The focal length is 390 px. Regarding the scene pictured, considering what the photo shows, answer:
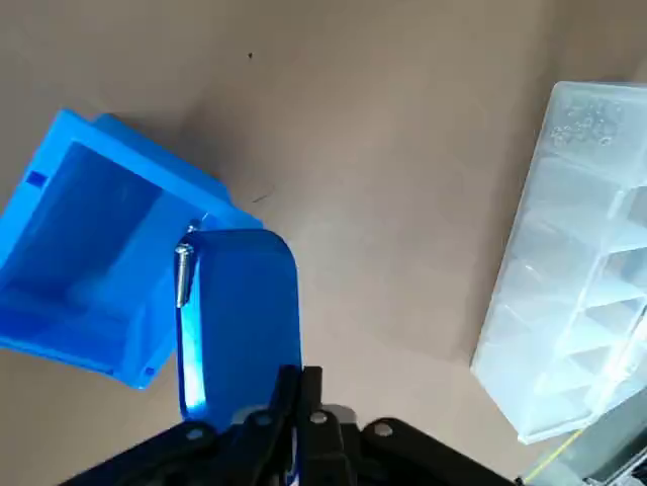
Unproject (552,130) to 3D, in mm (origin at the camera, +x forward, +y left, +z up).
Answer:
(339, -198, 100)

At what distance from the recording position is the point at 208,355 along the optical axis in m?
0.167

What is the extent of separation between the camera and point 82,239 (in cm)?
27.5

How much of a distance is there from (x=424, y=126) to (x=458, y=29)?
72 millimetres

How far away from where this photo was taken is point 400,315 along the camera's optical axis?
0.408 metres

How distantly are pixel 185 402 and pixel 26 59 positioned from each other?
0.695ft

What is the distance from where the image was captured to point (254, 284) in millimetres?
170

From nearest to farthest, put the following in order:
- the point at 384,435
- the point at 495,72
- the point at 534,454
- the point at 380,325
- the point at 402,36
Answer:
the point at 384,435 → the point at 402,36 → the point at 495,72 → the point at 380,325 → the point at 534,454

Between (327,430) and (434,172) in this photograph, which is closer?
(327,430)

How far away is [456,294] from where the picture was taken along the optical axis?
0.419 meters

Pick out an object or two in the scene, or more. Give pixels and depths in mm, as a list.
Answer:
- long silver screw (182, 274): 167 mm
- open blue storage box (91, 263): 285 mm
- small blue parts tray (243, 313): 169 mm

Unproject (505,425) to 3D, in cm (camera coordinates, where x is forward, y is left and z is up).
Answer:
(58.7, -27.4, -27.3)

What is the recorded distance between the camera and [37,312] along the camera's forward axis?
0.273 metres

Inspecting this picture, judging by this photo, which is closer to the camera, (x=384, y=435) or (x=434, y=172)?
(x=384, y=435)

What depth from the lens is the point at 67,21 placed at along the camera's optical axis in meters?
0.219

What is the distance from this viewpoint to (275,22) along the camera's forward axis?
25.0 centimetres

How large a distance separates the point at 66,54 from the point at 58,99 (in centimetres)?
2.7

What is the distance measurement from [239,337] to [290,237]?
0.538 feet
